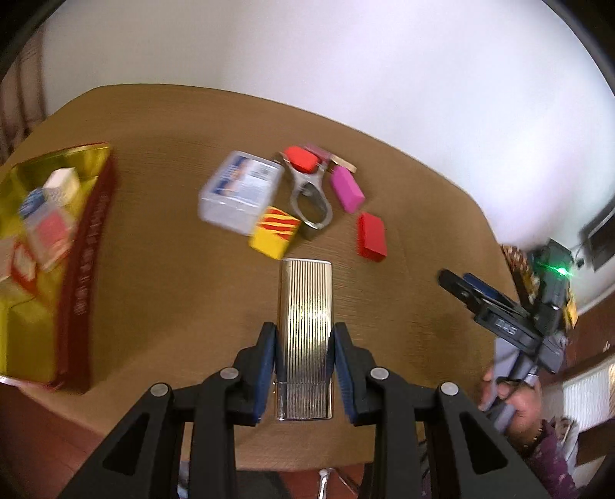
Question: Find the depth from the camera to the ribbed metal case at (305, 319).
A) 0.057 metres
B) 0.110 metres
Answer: B

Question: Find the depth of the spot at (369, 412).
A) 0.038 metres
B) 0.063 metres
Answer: B

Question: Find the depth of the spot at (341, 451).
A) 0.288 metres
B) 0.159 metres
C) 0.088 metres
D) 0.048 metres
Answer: B

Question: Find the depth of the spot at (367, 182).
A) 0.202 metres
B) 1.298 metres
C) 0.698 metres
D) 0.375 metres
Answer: D

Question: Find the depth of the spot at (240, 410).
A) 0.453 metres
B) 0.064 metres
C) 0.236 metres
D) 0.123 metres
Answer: B

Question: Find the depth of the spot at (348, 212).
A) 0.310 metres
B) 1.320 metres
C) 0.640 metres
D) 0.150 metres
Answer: A

